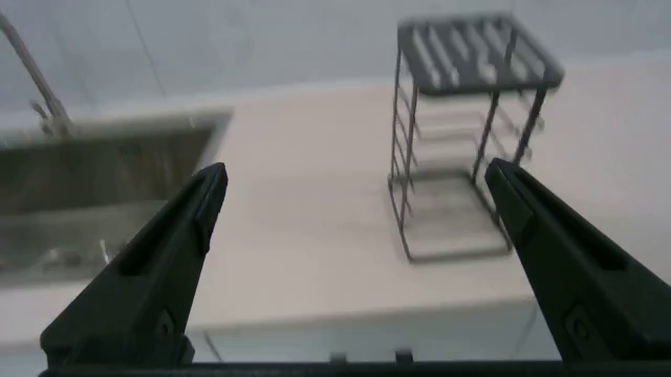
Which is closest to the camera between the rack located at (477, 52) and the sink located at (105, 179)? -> Going with the rack.
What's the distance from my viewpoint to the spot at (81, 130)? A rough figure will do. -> Estimated at 0.71 m.
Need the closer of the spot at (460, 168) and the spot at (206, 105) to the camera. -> The spot at (460, 168) is nearer the lens.
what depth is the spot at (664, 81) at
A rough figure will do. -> Roughly 0.67 m.
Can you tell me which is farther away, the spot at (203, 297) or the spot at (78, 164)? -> Looks like the spot at (78, 164).
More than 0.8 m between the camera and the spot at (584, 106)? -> No
